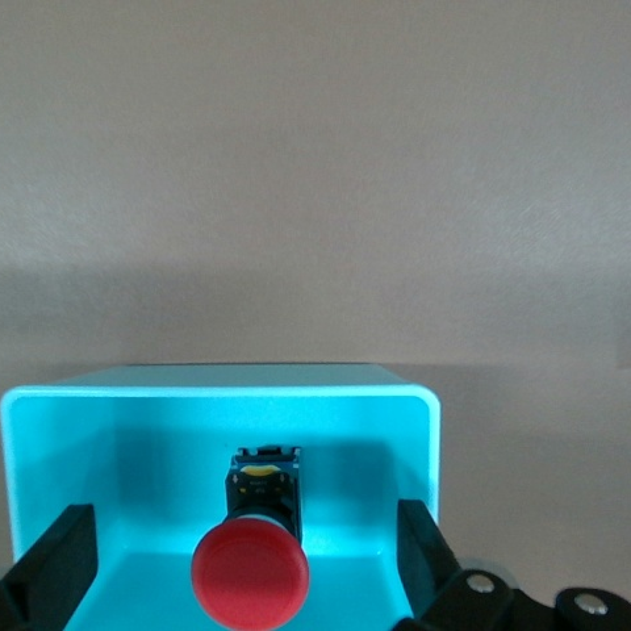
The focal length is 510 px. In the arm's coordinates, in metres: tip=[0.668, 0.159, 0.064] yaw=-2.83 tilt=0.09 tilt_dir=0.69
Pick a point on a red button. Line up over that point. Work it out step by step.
Red button: at (251, 572)
Spot straight below the gripper: (250, 511)
Offset right in the image ≈ 0.001 m
Offset up in the image ≈ -0.016 m
Image right, in the arm's axes = (cos(yaw), sin(yaw)) = (cos(-2.83), sin(-2.83)) = (-0.952, -0.307)
Image up, in the arm's axes = (-sin(yaw), cos(yaw)) = (0.307, -0.952)
Move = offset right · image right + offset up · image up = 0.001 · (-0.952, -0.307) + (-0.016) · (0.307, -0.952) = (-0.006, 0.015) m
Target = tip + move = (0.668, 0.159) + (-0.006, 0.015) = (0.662, 0.174) m
Length of the move = √((-0.006)² + 0.015²) = 0.016 m
Already lined up (within 0.02 m)? 0.016 < 0.02, so yes
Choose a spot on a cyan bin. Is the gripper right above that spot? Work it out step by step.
Cyan bin: at (213, 392)
Spot straight below the gripper: (250, 511)
Offset right in the image ≈ -0.012 m
Offset up in the image ≈ 0.038 m
Image right, in the arm's axes = (cos(yaw), sin(yaw)) = (cos(-2.83), sin(-2.83)) = (-0.952, -0.307)
Image up, in the arm's axes = (-sin(yaw), cos(yaw)) = (0.307, -0.952)
Move = offset right · image right + offset up · image up = -0.012 · (-0.952, -0.307) + 0.038 · (0.307, -0.952) = (0.023, -0.032) m
Target = tip + move = (0.668, 0.159) + (0.023, -0.032) = (0.691, 0.127) m
Length of the move = √(0.023² + (-0.032)²) = 0.039 m
Lined up (within 0.02 m)? 0.039 ≥ 0.02, so no
